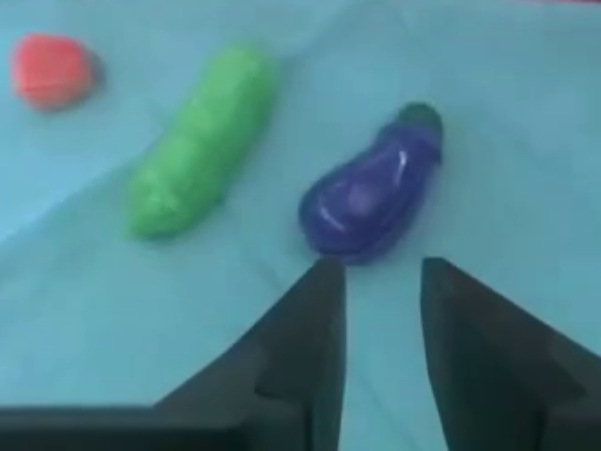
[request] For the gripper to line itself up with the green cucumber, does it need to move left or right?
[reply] left
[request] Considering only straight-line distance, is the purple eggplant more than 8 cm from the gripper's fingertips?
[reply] yep
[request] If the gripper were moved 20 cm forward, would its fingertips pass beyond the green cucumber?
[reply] yep
